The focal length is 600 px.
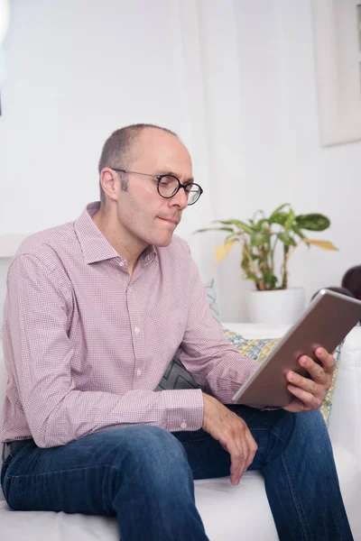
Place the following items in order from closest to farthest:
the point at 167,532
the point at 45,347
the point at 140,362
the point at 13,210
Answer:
1. the point at 167,532
2. the point at 45,347
3. the point at 140,362
4. the point at 13,210

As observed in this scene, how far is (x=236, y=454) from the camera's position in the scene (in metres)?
1.22

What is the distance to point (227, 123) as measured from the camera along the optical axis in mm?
3172

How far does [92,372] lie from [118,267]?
0.84 feet

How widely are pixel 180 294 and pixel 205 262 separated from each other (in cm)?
156

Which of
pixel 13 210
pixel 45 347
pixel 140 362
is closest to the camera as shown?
pixel 45 347

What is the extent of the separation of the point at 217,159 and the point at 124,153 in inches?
67.2

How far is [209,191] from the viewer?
315 cm

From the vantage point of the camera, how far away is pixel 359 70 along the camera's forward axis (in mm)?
3156

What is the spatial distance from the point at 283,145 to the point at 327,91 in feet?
1.21

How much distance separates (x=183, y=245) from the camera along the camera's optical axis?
1.72 meters

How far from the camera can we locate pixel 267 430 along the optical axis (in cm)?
138

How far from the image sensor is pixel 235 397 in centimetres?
113

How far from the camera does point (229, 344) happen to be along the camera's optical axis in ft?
5.18

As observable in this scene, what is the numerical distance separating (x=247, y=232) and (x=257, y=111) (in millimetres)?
807

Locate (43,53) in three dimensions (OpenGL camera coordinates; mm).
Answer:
(-531, 843, -2342)

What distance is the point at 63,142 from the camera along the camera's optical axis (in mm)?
2410

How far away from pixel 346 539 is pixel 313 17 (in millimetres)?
2729

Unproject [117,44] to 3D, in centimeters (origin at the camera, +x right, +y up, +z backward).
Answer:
(-28, 101, -270)

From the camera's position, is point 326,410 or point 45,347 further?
point 326,410

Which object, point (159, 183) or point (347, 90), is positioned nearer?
point (159, 183)

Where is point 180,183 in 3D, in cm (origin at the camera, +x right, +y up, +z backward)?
(0, 21, -145)

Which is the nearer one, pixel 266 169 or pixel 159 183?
pixel 159 183
